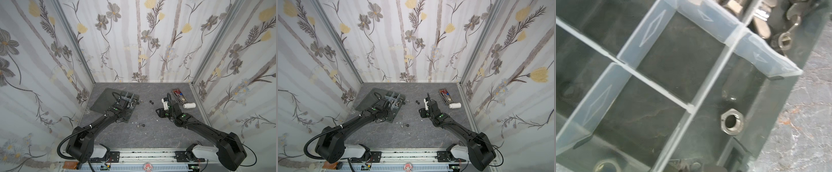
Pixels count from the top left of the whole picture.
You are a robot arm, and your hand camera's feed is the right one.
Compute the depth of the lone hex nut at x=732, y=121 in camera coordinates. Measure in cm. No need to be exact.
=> 18 centimeters
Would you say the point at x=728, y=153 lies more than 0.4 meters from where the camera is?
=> no
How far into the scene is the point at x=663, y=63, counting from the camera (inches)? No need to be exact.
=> 7 inches
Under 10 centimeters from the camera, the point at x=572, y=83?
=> no
